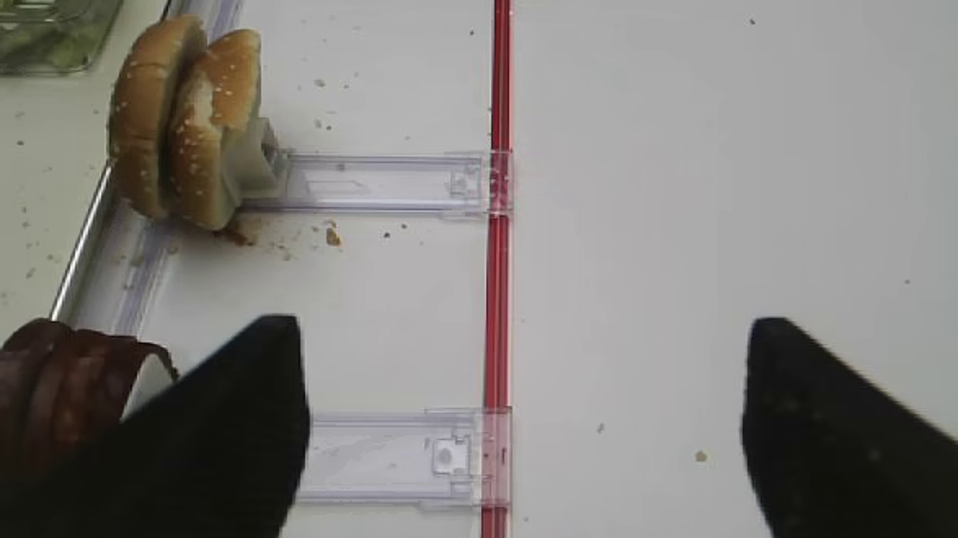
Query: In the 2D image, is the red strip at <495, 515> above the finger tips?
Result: no
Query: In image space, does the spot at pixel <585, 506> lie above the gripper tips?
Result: no
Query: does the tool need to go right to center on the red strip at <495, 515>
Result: no
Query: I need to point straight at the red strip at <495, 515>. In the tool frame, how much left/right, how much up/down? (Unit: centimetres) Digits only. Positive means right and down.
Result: [-1.1, 17.1]
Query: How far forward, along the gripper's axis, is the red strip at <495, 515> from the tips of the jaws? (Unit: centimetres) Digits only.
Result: 14.1
